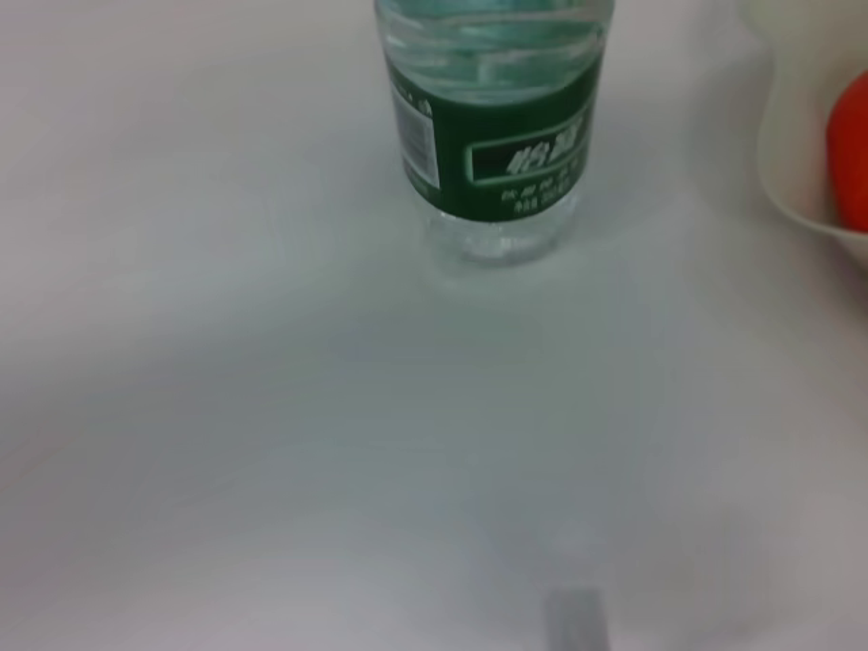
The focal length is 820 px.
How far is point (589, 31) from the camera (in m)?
0.20
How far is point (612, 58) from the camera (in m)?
0.31
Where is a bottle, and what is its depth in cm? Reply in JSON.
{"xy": [495, 77], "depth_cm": 19.8}
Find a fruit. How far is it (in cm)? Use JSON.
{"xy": [848, 125], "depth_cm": 24.8}
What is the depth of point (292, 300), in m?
0.28
